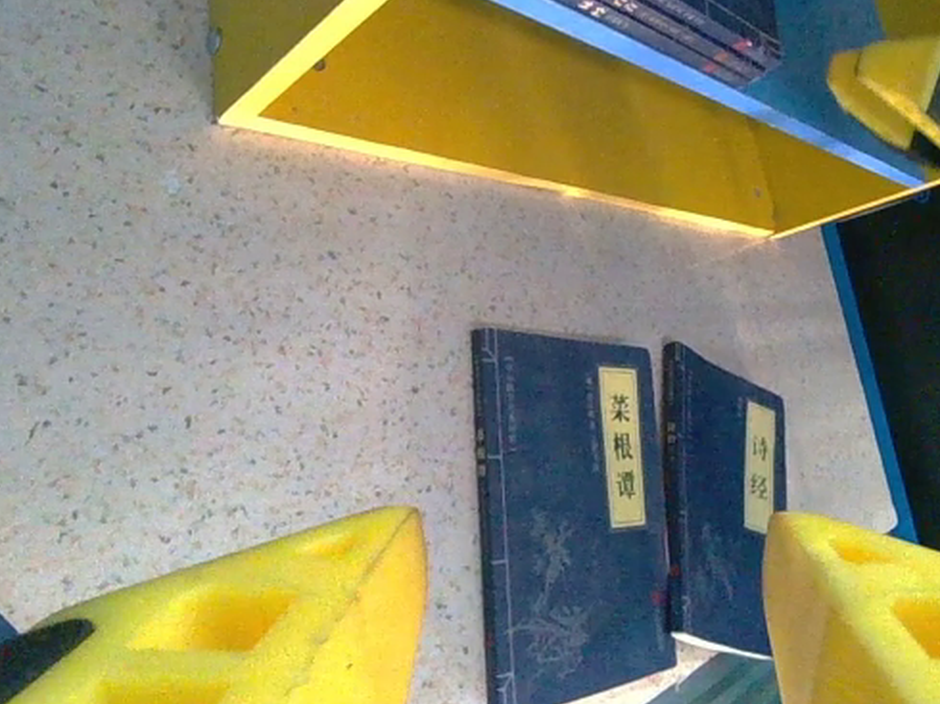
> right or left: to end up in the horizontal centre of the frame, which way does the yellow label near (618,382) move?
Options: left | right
left
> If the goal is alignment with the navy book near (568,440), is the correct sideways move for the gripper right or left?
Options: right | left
left
